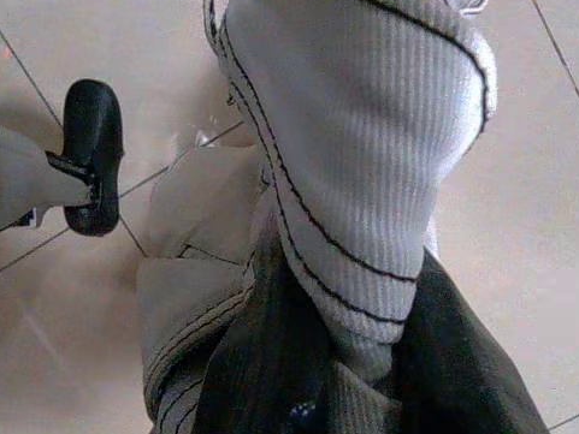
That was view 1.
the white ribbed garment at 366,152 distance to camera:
6 centimeters.
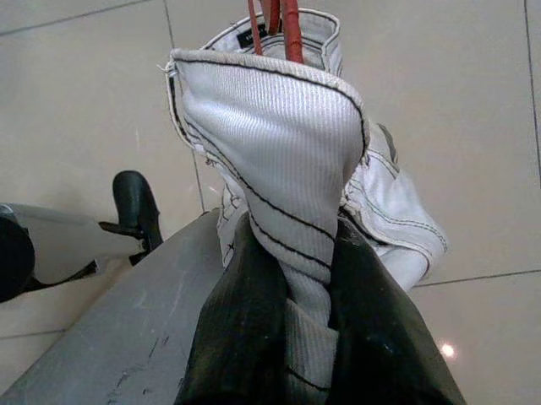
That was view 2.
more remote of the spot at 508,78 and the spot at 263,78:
The spot at 508,78.
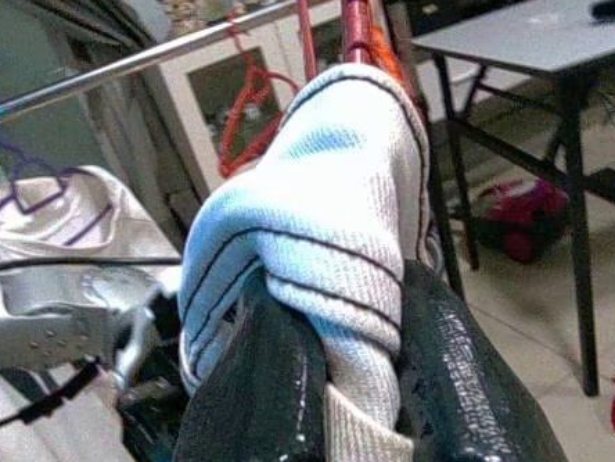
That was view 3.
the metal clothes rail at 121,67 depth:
71 centimeters.
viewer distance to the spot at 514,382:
7 centimeters.
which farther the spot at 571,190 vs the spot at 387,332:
The spot at 571,190.
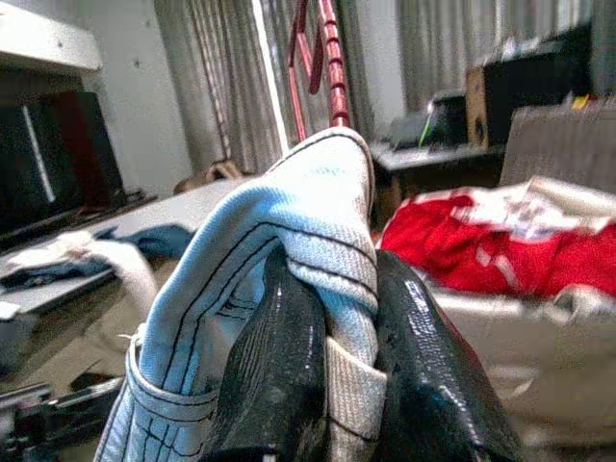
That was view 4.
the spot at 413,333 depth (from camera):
6 centimeters.
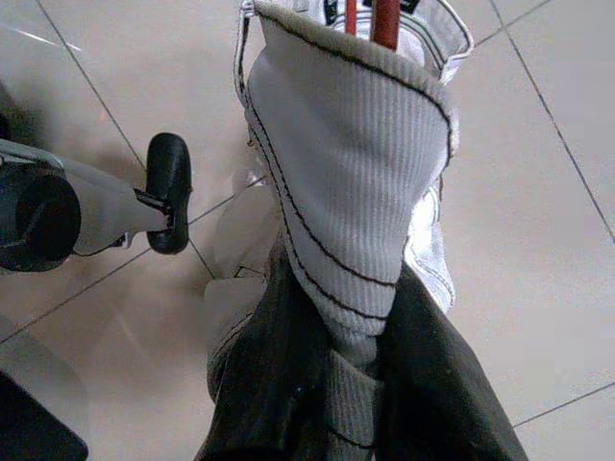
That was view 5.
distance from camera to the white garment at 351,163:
6 centimeters.
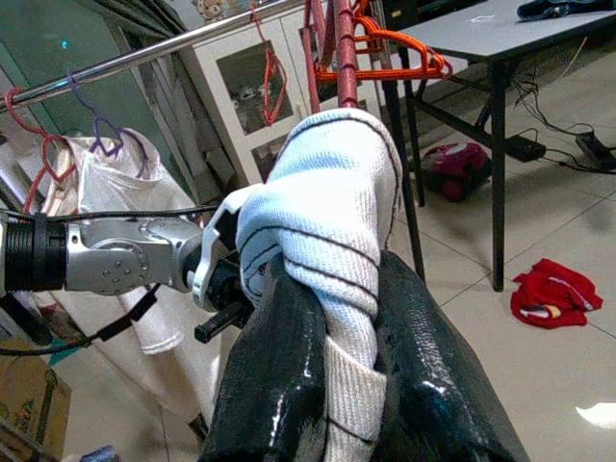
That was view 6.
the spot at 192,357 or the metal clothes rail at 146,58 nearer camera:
The metal clothes rail at 146,58.
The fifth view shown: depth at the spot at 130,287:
66 centimeters.
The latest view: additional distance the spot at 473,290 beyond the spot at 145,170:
46 centimeters.
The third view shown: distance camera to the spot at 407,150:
9 centimeters.
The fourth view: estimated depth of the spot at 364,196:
8 centimeters.
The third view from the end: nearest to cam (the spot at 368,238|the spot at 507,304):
The spot at 368,238.
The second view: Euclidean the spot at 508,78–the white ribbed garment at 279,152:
66 centimeters.
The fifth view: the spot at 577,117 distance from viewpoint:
58 centimeters.
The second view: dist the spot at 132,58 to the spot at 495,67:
61 centimeters.
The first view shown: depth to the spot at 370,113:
6 centimeters.
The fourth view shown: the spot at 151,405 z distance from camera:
11 centimeters.
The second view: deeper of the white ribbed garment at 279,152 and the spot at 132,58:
The spot at 132,58.
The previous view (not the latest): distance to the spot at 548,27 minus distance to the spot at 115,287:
-10 centimeters.
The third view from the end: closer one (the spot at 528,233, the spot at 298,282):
The spot at 298,282.
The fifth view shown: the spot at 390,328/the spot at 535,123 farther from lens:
The spot at 535,123.
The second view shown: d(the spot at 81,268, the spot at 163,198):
23 centimeters.
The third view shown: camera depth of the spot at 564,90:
92 centimeters.
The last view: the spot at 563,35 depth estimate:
81 centimeters.
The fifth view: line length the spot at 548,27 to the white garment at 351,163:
67 centimeters.
